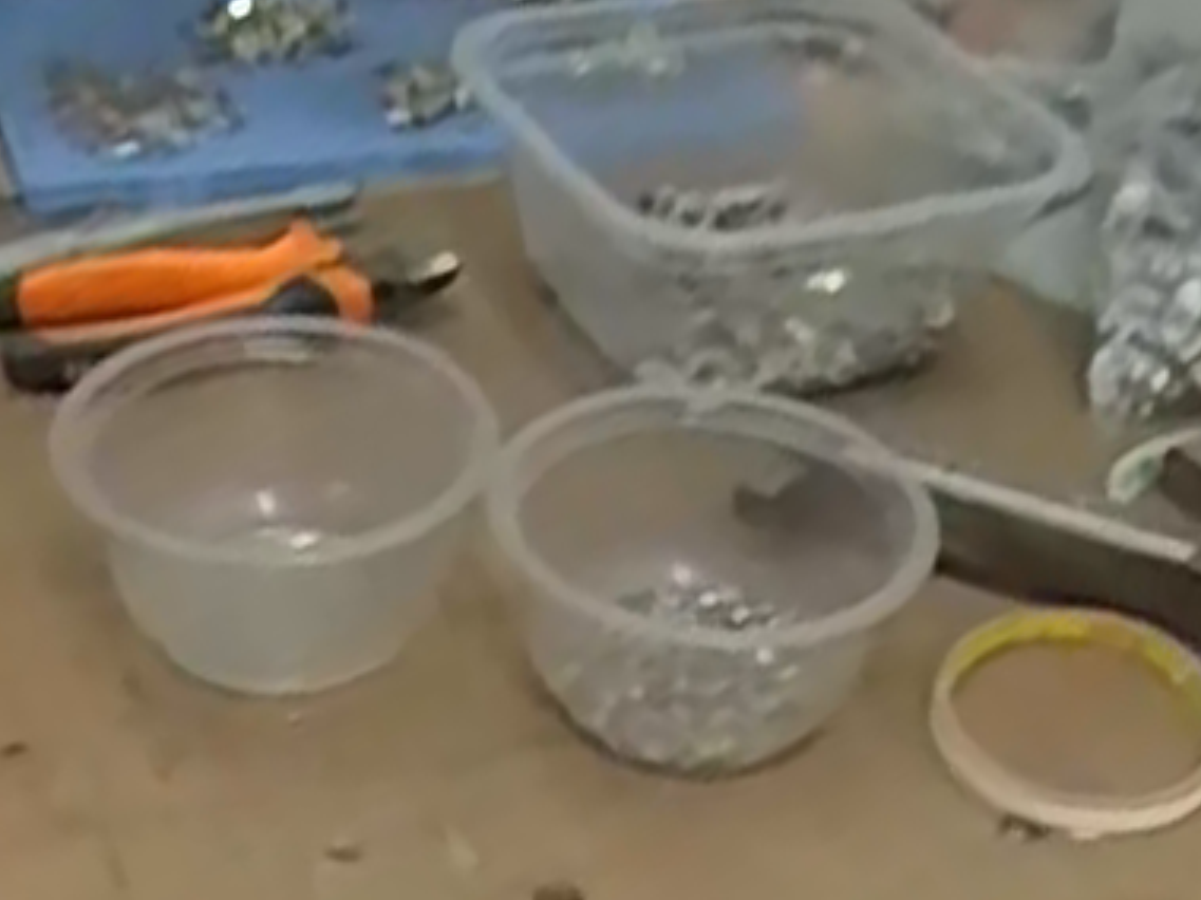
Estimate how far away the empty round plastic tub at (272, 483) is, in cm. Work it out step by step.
Edge pixels: (49, 444), (498, 444)
Physical size ~ 12.5 cm
Apparent size = 498 - 49 = 449 px
Focal length ~ 2280 px
Distance = focal length * physical size / apparent size = 2280 * 12.5 / 449 = 63.5 cm
